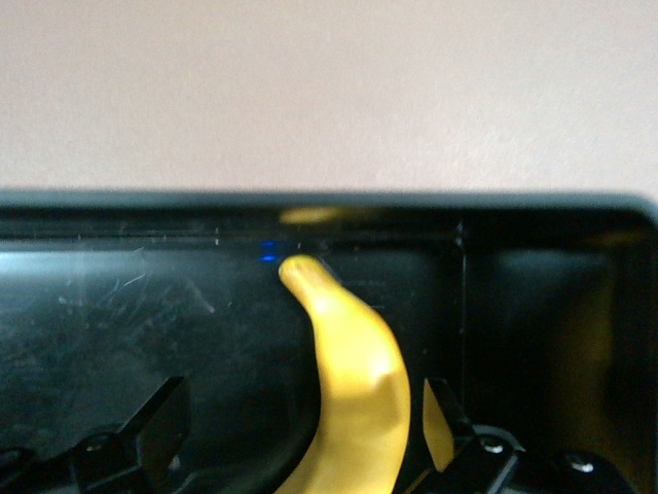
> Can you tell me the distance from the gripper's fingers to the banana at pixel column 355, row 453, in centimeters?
2.9 centimetres
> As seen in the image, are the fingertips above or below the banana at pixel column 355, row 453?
above
